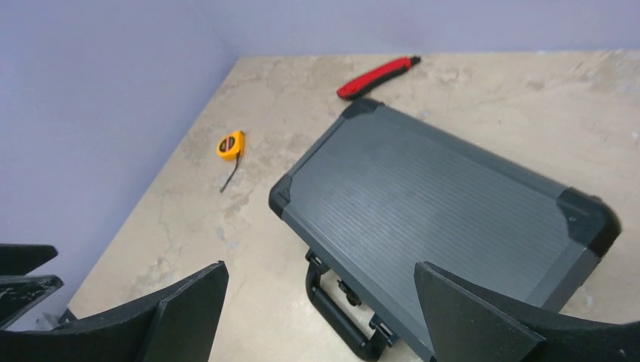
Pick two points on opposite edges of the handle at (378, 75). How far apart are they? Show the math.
True size ≈ 15.3 cm
Endpoints: (340, 96), (415, 56)
Size in pixels = √((415 − 340)² + (96 − 56)²) = 85 px
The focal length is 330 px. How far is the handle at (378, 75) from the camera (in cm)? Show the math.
Depth = focal length × true size ÷ size in pixels = 330 × 15.3 ÷ 85 = 59.4 cm
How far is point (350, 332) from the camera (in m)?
0.39
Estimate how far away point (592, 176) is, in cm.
38.1
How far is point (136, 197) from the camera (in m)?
0.76
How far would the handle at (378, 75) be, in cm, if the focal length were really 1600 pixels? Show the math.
Depth = focal length × true size ÷ size in pixels = 1600 × 15.3 ÷ 85 = 288.0 cm
